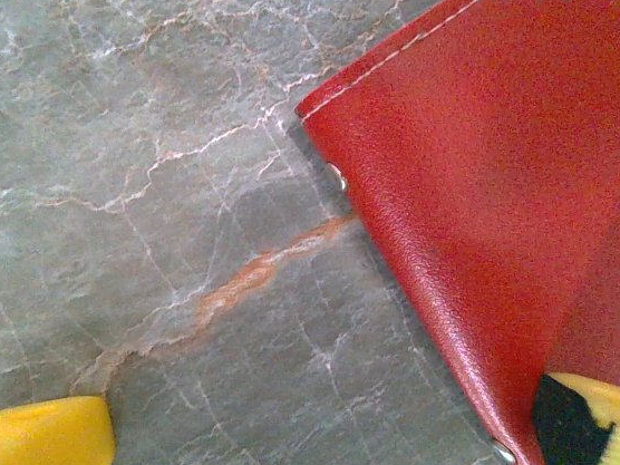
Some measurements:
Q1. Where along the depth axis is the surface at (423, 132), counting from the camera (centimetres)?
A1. 8.3 centimeters

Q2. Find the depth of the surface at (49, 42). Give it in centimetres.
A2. 9.2 centimeters

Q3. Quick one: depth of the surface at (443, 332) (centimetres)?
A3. 9.0 centimeters

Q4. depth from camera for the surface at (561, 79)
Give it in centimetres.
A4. 8.3 centimeters

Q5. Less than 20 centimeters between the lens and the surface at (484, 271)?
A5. yes

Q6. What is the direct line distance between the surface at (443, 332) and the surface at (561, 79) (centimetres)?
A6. 5.4 centimeters

